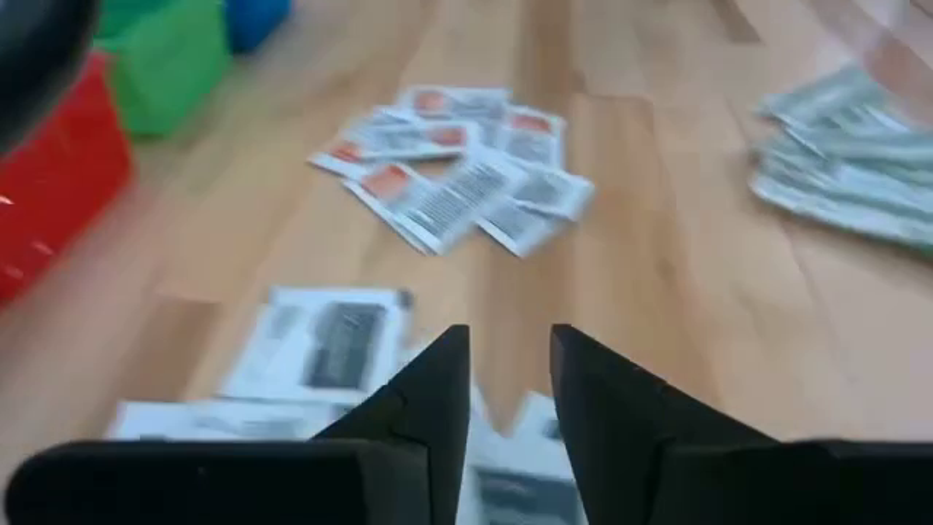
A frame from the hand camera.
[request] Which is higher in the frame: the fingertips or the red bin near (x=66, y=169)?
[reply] the red bin near (x=66, y=169)
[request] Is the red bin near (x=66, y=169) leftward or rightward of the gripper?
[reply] left
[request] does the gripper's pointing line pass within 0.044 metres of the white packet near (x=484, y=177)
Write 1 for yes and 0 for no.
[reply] 1
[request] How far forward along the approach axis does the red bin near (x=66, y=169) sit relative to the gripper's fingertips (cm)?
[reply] 10.1
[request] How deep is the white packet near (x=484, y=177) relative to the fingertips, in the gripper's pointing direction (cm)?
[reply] 12.6
